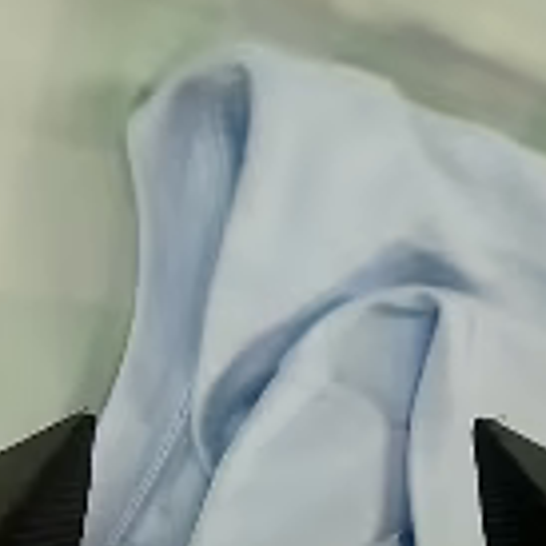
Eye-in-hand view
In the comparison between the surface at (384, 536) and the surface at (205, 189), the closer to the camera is the surface at (205, 189).
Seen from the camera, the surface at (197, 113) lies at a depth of 23.9 centimeters.
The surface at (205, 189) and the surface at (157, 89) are 2.8 centimeters apart.
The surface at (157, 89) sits 23.3 centimeters from the camera.
